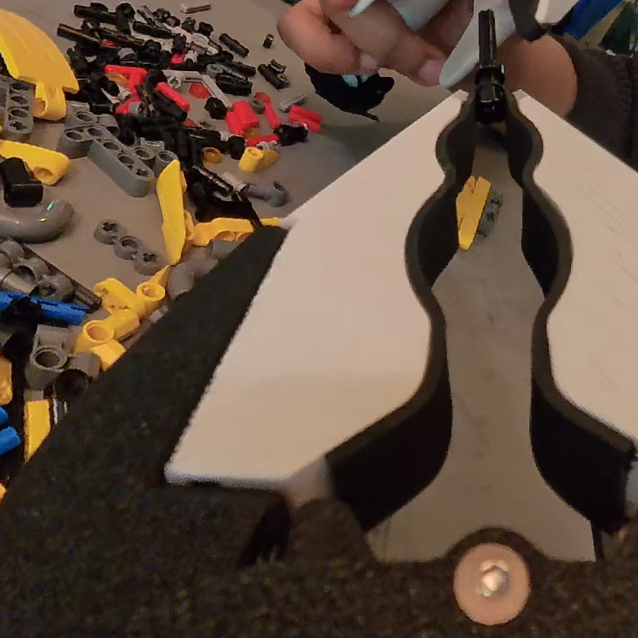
depth of the spot at (620, 545)	6.0 centimeters
the spot at (351, 457) → the spot at (620, 545) length	2.7 centimeters
lens-to-spot at (351, 457) distance	7.2 centimeters
depth to the spot at (366, 491)	7.6 centimeters
nearest pick (the spot at (450, 463), the spot at (114, 629))	the spot at (114, 629)
the spot at (38, 416) depth	17.7 centimeters
the spot at (74, 219) camera depth	23.1 centimeters
